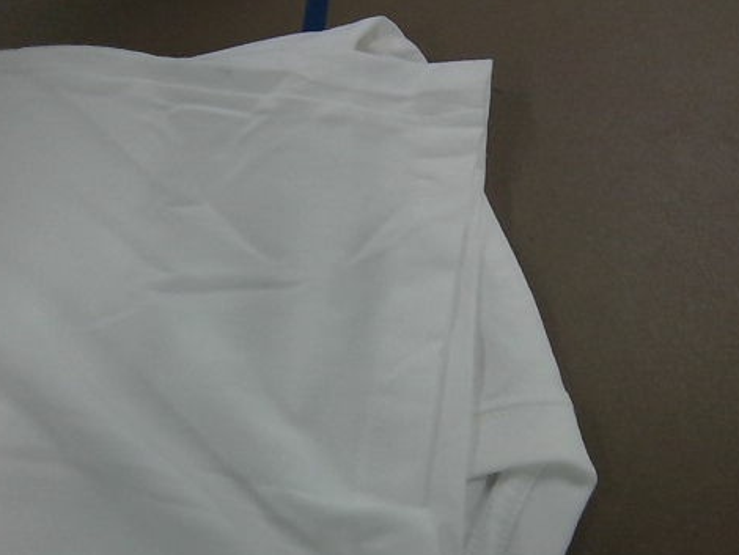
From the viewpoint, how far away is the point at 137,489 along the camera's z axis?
23.4 centimetres

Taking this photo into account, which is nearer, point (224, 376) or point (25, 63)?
point (224, 376)

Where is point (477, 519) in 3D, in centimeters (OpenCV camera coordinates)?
(3.3, 7.4, 21.7)

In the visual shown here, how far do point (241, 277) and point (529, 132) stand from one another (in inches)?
4.82

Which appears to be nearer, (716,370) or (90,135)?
(716,370)

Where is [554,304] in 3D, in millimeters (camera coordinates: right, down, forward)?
(64, 9, 247)

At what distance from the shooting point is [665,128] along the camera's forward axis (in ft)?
0.887

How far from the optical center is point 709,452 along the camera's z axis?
0.215 m

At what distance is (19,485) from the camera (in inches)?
9.45

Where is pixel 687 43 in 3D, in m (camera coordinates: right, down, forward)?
(0.127, -0.093, 0.287)

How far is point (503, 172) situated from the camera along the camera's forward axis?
0.274 m

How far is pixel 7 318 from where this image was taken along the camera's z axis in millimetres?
273

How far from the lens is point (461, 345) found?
0.244 m

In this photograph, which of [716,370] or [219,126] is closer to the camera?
[716,370]

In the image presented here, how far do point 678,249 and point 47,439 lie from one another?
0.224 meters

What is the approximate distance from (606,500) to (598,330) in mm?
56

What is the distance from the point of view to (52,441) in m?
0.247

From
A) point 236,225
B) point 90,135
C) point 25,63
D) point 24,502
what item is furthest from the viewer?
point 25,63

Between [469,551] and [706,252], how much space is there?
0.130 metres

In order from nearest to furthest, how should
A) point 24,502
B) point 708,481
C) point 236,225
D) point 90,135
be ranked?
point 708,481 → point 24,502 → point 236,225 → point 90,135

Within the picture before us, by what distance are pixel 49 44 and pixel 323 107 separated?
0.142 m

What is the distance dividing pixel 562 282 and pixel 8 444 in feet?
0.640

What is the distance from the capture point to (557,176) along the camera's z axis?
0.883 feet
